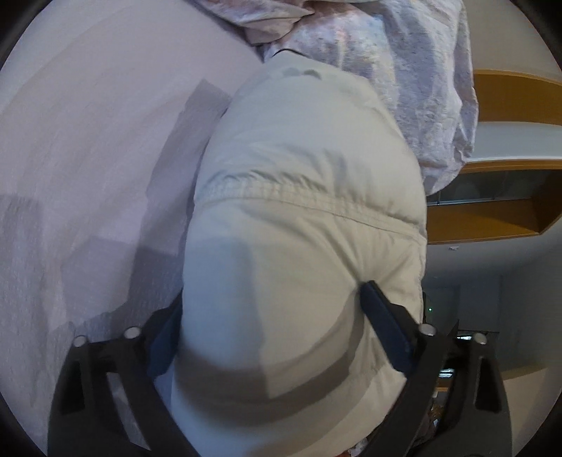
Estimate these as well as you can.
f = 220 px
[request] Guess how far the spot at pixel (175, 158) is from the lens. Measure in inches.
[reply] 4.1 inches.
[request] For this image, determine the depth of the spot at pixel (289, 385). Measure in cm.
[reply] 7.1 centimeters.
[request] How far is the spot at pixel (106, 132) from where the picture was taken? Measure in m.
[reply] 0.069 meters.
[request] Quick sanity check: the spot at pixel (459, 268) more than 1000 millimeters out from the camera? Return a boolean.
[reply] True
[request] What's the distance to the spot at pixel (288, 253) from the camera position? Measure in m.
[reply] 0.083 meters.
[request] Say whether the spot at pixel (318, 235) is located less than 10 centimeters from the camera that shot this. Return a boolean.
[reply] True
